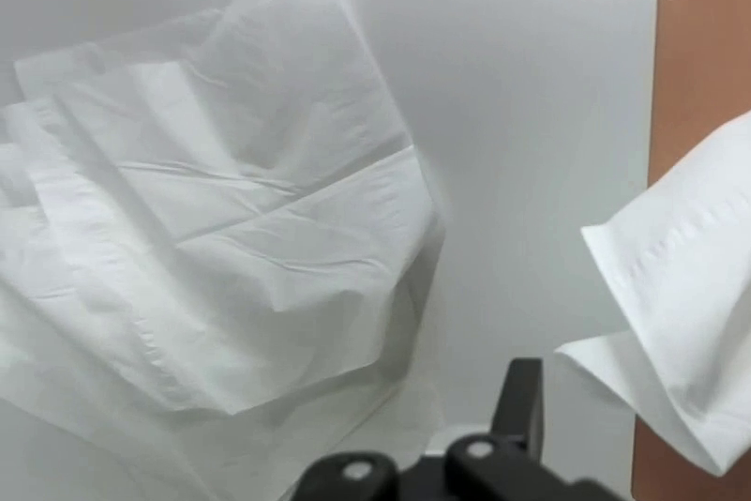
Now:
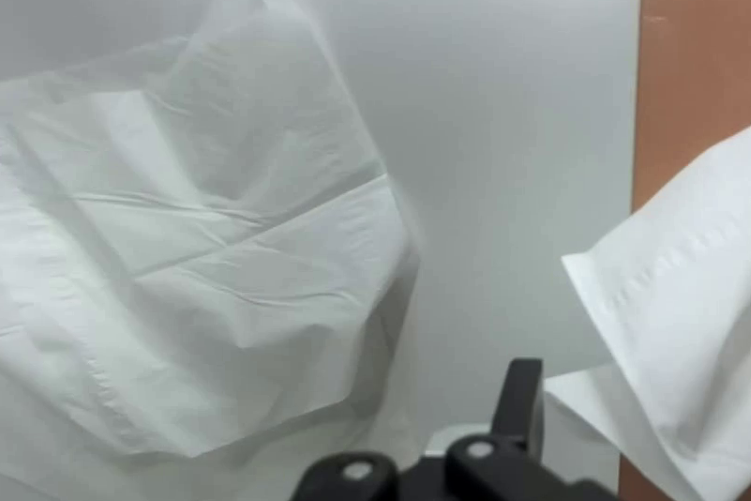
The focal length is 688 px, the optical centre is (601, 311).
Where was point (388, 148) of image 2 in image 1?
[415, 120]
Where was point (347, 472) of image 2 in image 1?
on the gripper
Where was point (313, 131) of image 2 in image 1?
[343, 103]
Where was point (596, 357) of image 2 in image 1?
[613, 324]
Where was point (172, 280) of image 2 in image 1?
[211, 246]
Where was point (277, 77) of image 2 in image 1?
[308, 50]
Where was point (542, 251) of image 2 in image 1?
[562, 222]
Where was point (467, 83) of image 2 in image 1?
[491, 56]
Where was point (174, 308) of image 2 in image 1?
[213, 273]
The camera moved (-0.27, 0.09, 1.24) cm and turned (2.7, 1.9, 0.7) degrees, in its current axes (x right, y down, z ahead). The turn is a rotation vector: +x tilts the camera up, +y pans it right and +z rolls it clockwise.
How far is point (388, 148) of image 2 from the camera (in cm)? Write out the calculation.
Same point in image 1: (415, 120)
Lens distortion: small
With the camera's turn undone = (415, 120) rotated by (-2.7, -1.9, -0.7) degrees = (391, 155)
Disparity in y = 155 − 148 = 7 px, too small to triangulate
Estimated depth ≈ 37.4 cm
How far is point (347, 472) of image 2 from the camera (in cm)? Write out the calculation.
Same point in image 1: it moves with the camera, so can't triangulate
Estimated depth ≈ 10.5 cm
